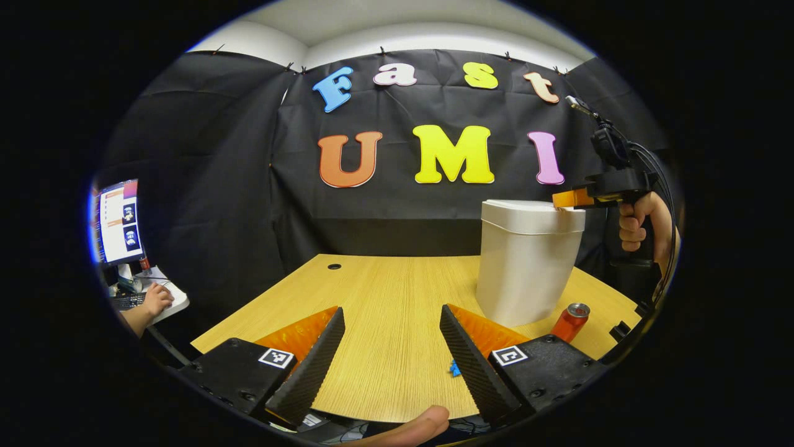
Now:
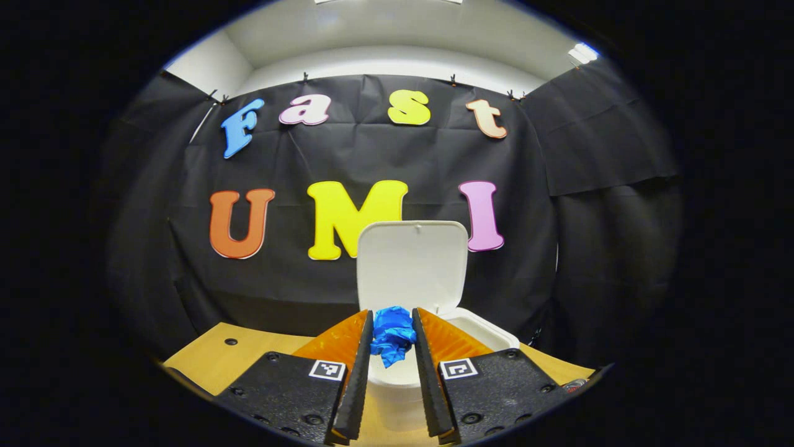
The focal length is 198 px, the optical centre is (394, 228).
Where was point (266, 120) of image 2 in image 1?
[360, 83]
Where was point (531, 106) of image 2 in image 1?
[574, 80]
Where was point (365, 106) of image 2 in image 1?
[445, 73]
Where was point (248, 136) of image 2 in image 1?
[346, 95]
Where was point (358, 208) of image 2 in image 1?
[454, 145]
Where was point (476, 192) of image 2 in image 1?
[540, 139]
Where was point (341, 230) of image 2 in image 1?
[442, 160]
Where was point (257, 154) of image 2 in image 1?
[358, 108]
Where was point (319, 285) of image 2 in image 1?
[424, 204]
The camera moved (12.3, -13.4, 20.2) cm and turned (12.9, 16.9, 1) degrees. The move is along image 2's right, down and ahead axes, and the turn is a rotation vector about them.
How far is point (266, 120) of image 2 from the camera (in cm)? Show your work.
Match in image 1: (360, 83)
Lens distortion: too large to triangulate
Depth ≈ 56.3 cm
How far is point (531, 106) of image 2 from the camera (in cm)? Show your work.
Match in image 1: (574, 80)
Lens distortion: too large to triangulate
Depth ≈ 74.7 cm
